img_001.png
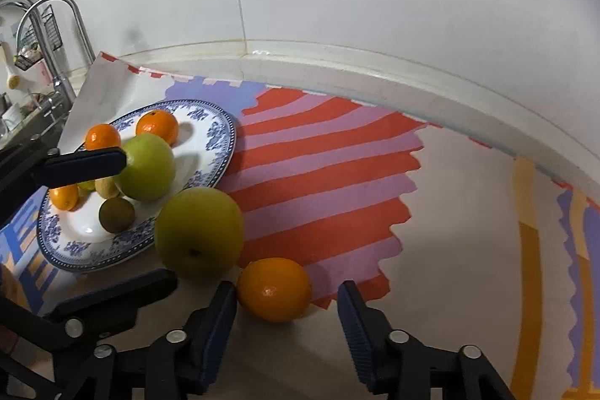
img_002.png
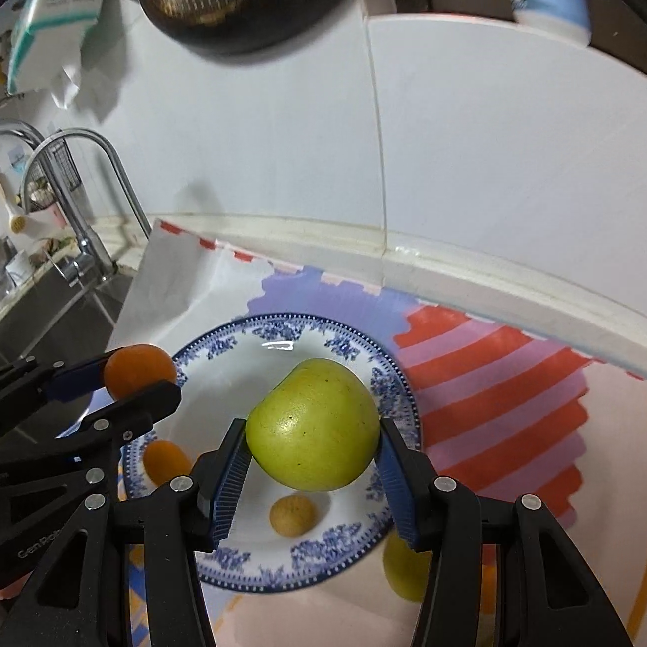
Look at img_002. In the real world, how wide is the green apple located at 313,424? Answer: The estimated width of the green apple located at 313,424 is 0.049 m.
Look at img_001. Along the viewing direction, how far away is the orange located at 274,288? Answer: The depth at the orange located at 274,288 is 0.110 m.
